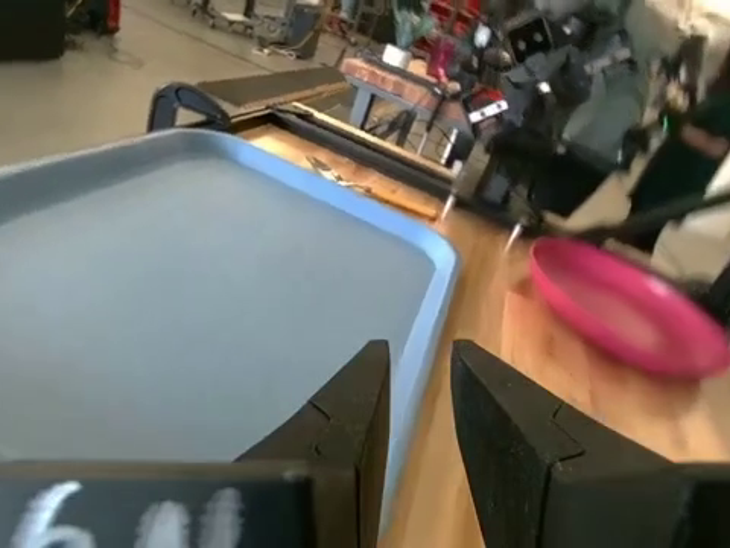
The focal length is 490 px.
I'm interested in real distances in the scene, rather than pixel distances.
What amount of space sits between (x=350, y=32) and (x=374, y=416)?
206.10 inches

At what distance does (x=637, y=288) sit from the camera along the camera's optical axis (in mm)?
648

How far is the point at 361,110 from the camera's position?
183.9 cm

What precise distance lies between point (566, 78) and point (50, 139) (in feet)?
7.95

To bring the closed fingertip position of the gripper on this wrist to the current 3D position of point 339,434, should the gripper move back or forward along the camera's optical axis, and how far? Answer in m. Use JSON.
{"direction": "back", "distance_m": 0.045}

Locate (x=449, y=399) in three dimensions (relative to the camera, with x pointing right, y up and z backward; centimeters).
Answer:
(6.4, -9.4, -36.7)

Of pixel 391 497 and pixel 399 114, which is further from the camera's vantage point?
pixel 399 114

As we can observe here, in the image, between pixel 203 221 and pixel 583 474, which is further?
pixel 203 221

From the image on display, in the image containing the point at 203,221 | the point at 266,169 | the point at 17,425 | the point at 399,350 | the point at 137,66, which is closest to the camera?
the point at 17,425

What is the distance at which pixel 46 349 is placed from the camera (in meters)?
0.29

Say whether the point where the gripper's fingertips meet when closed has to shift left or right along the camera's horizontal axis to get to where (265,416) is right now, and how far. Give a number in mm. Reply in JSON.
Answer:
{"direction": "left", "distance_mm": 73}

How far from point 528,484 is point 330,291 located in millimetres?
375

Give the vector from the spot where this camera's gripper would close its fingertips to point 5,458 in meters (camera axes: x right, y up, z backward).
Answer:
(-0.166, -0.059, -0.102)

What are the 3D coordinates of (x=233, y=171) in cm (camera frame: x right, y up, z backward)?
(-15.2, 11.9, -57.6)

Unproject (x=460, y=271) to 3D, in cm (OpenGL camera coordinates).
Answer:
(10.0, 0.2, -51.5)

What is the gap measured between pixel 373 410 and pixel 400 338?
13.36 inches

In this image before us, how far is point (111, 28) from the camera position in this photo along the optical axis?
3.68 m

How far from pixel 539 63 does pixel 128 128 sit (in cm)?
259.5

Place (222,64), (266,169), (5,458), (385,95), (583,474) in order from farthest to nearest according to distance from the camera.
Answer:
(222,64) → (385,95) → (266,169) → (5,458) → (583,474)

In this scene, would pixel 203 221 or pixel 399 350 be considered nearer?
pixel 399 350

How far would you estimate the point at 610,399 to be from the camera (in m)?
0.44

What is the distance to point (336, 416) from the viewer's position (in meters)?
0.07

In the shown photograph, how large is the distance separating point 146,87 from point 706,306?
3.42 m

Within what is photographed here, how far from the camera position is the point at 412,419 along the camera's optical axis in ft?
1.02

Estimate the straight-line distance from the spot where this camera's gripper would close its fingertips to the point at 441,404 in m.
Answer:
0.27

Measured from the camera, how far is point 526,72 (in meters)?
0.51

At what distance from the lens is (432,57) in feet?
6.88
